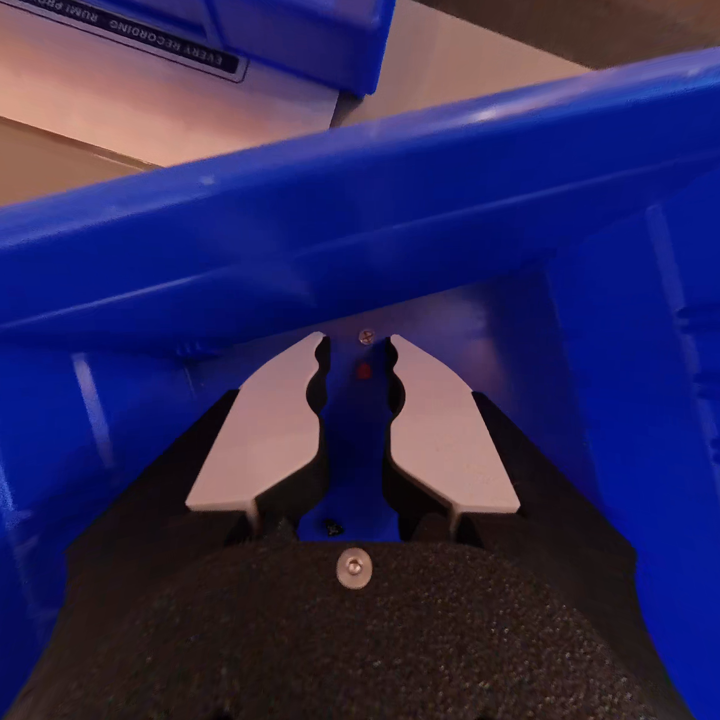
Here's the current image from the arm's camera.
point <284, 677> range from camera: 3.8 cm
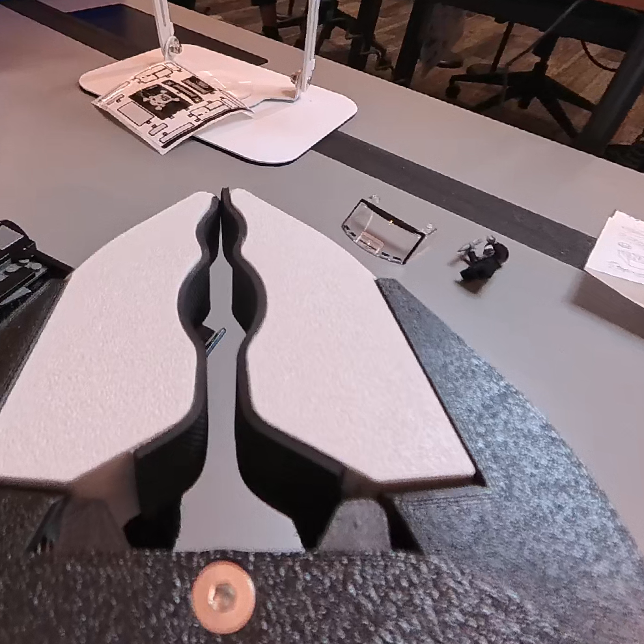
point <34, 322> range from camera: 8.0 cm
